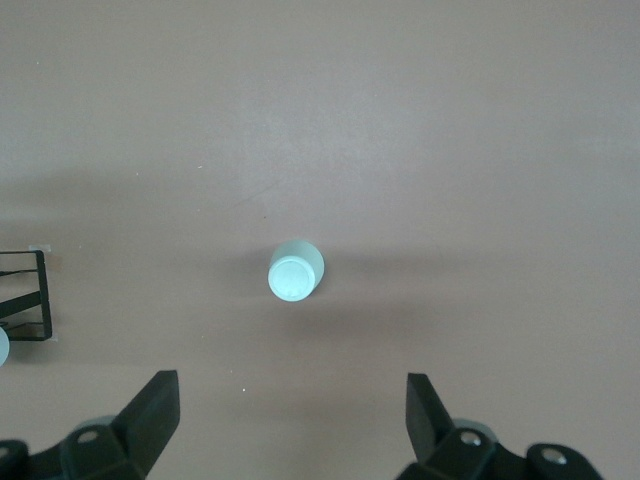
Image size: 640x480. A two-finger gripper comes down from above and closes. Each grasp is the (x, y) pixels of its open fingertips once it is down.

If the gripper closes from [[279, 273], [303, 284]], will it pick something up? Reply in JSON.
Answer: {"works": false, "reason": "too_narrow"}

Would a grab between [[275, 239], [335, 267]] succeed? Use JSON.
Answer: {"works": false, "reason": "slips"}

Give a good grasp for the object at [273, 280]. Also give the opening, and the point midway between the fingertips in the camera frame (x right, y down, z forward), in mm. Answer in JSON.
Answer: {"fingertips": [[266, 258], [323, 282]], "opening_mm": 78, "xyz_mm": [-34, 37, 490]}

